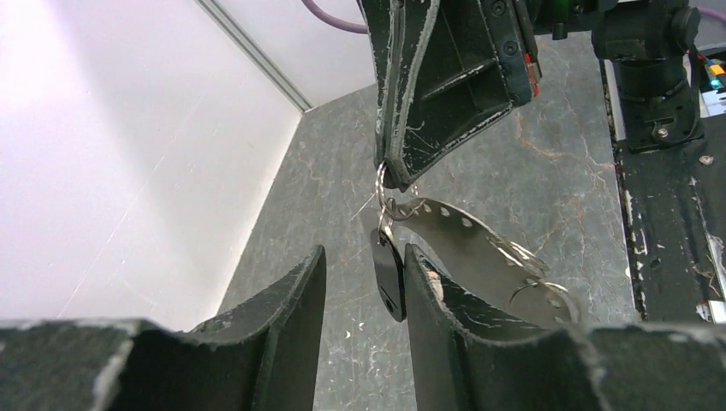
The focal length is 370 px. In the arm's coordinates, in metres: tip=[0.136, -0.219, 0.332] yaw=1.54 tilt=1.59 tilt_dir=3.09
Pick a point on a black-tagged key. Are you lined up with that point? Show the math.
Black-tagged key: at (386, 257)
Spot straight below the gripper: (377, 263)
Error right in the image: about 0.007 m
Error up in the image: about -0.001 m
Image right, in the arm's axes = (cos(yaw), sin(yaw)) = (cos(1.54), sin(1.54)) = (0.031, 1.000)
Image up, in the arm's axes = (-sin(yaw), cos(yaw)) = (-1.000, 0.031)
Move = error right * image right + error up * image up = 0.007 * (0.031, 1.000) + (-0.001) * (-1.000, 0.031) = (0.001, 0.007) m
Target = tip + move = (0.136, -0.219) + (0.001, 0.007) = (0.137, -0.212) m
Length of the move = sqrt(0.001^2 + 0.007^2) = 0.007 m
Lined up (within 0.02 m)? 0.007 < 0.02, so yes
